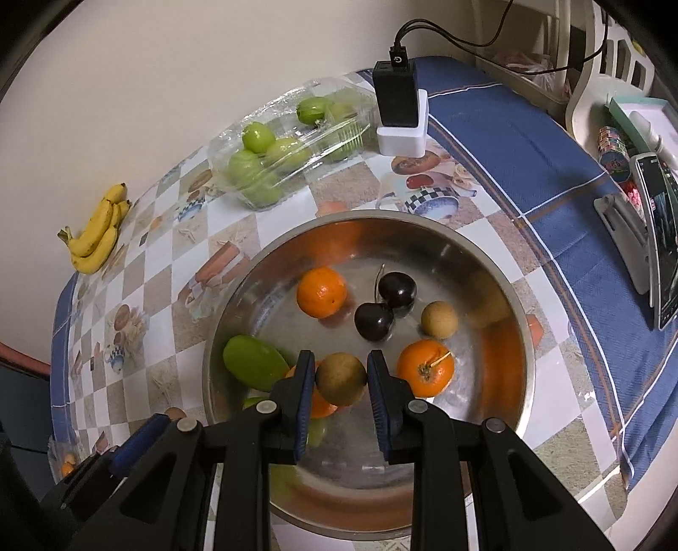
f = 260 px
(1) So how far is the point at (301, 200) from the point at (226, 339) (millimetres)?
Solution: 153 mm
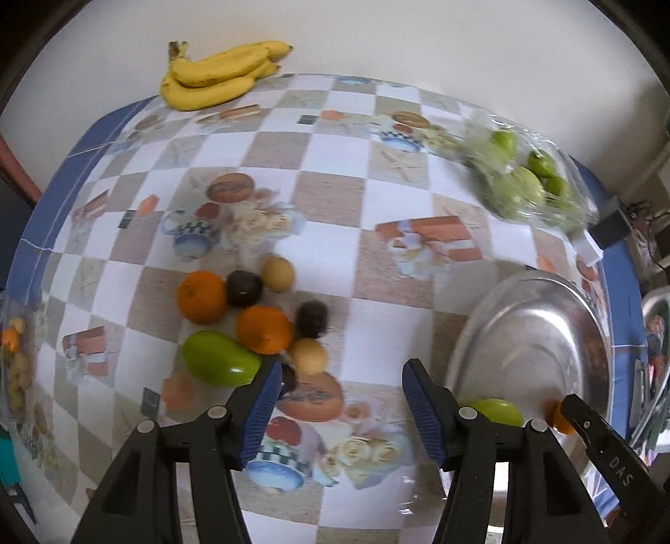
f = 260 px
(2) So how far is the point at (428, 111) from the point at (341, 426) (millimetres)?
Solution: 392 mm
